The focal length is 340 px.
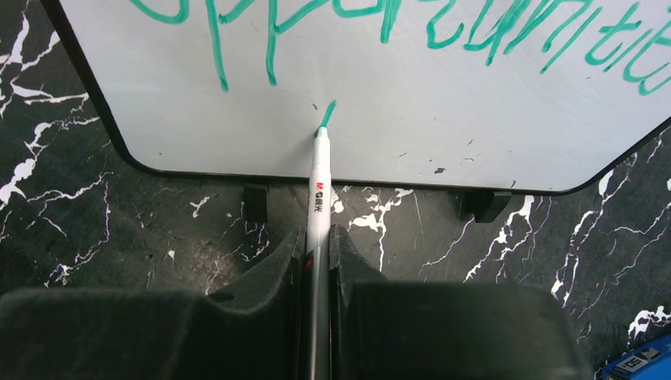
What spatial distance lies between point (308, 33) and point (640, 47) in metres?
0.147

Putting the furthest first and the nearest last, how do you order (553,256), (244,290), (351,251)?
(553,256) > (351,251) > (244,290)

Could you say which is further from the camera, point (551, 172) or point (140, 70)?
point (551, 172)

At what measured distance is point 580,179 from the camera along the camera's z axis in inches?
9.04

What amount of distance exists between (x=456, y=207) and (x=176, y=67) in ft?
0.674

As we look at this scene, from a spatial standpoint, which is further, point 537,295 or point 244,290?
point 244,290

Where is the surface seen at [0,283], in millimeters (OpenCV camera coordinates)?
(-196, 52, 198)

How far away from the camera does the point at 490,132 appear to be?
0.189 m

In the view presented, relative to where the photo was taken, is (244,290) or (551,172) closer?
(244,290)

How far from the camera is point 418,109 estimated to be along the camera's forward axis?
172 millimetres

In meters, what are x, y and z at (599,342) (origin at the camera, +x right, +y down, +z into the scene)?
(0.219, 0.123, 0.282)

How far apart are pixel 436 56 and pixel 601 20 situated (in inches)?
2.66

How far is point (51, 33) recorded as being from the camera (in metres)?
0.205

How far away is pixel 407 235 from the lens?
0.819 feet

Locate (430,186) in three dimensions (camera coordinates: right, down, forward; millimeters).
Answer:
(62, -5, 225)

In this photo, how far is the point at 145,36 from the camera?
131 millimetres

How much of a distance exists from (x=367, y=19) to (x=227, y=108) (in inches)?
2.95

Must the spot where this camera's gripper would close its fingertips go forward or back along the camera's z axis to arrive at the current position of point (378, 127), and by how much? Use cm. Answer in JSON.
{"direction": "forward", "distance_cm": 3.0}

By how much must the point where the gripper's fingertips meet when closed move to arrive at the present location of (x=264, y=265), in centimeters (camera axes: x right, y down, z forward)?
(-1.3, 0.3, -5.1)

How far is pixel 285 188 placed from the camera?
233mm

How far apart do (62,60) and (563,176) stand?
0.326 metres

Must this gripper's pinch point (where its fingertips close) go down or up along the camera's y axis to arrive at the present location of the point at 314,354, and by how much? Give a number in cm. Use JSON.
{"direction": "down", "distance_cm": 3.1}

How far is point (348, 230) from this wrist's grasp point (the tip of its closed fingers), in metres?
0.094

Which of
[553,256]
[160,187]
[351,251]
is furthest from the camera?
[553,256]

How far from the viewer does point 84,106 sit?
20.8cm

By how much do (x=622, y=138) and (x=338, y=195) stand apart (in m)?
0.174

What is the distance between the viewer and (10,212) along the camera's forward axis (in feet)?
0.655
